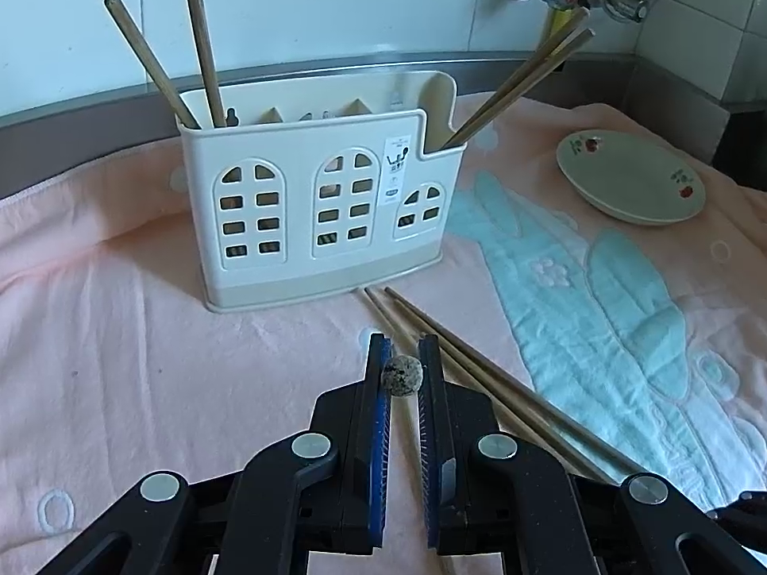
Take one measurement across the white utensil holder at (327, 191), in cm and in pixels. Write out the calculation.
Real size ≈ 15.4 cm
Opposite edges: (313, 77), (343, 291)
Apparent size = √((343 − 313)² + (291 − 77)²) = 216 px
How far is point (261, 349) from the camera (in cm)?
30.5
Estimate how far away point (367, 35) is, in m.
0.438
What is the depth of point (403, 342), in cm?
32.6
